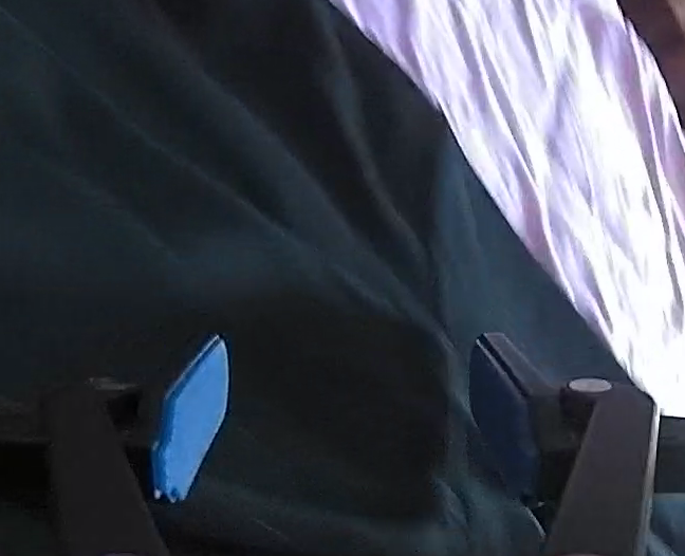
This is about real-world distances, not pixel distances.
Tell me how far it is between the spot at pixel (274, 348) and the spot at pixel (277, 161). 8.2 centimeters.
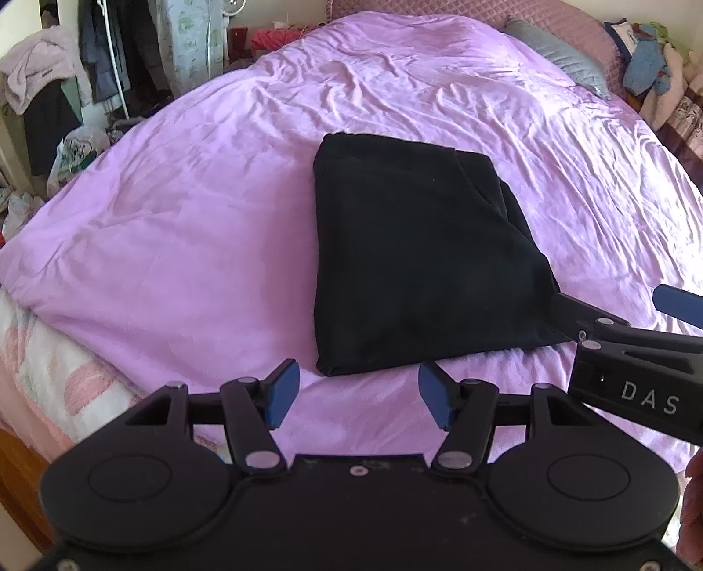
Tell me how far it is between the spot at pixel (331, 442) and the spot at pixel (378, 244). 18.6 centimeters.
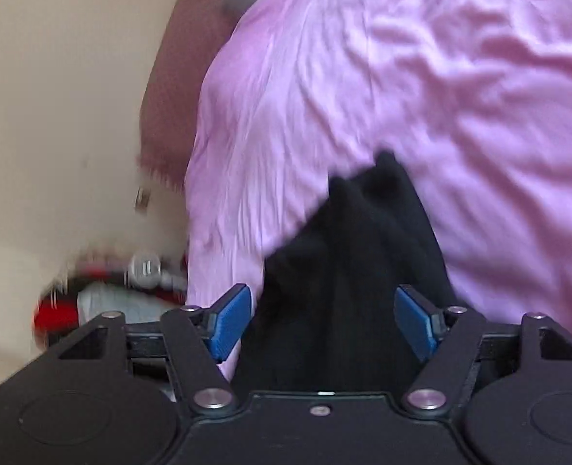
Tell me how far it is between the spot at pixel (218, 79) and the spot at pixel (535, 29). 134.9 centimeters.
